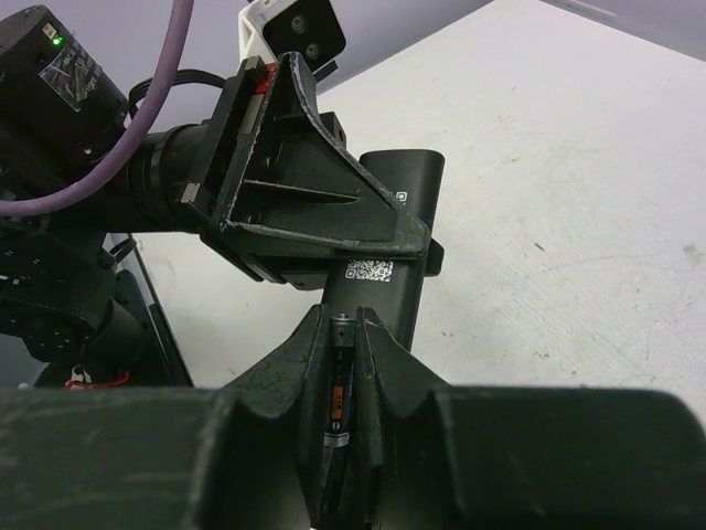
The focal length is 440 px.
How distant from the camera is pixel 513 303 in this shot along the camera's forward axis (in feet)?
1.287

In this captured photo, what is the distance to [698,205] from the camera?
41.5 cm

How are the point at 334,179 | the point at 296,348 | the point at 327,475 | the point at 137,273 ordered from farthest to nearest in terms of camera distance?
the point at 137,273 → the point at 334,179 → the point at 327,475 → the point at 296,348

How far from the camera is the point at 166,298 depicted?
470 mm

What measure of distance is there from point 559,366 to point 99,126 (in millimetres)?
358

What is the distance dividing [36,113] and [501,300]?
359mm

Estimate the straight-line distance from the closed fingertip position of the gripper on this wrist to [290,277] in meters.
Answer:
0.067

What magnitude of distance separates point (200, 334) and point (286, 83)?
301 mm

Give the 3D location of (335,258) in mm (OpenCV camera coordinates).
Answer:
(-6, -2, 179)

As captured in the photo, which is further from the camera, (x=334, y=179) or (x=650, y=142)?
(x=650, y=142)

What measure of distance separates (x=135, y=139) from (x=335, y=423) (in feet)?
0.449

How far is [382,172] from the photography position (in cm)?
18.8

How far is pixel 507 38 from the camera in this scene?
64.4 centimetres

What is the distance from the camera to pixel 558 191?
0.457 meters

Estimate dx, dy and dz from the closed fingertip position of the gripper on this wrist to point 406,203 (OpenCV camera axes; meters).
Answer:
(0.026, -0.043, 0.028)

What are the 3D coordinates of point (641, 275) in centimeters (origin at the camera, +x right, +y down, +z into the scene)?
(26.0, 1.1, 38.4)

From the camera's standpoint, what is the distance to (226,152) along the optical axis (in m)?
0.196

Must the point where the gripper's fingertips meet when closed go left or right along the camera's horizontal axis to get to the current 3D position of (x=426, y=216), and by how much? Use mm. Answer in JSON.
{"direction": "right", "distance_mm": 33}

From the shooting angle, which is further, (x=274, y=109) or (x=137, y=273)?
(x=137, y=273)

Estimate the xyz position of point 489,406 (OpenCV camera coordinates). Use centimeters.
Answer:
(1.1, 1.1, 3.3)

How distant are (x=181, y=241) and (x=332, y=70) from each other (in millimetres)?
329

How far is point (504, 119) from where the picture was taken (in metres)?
0.538

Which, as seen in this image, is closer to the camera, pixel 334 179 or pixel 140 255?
pixel 334 179

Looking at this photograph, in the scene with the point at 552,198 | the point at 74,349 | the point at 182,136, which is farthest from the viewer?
the point at 552,198

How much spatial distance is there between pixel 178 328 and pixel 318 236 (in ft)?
1.077

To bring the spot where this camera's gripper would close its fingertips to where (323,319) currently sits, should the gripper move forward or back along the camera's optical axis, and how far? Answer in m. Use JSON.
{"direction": "back", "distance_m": 0.020}

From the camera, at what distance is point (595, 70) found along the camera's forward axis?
56.3 cm
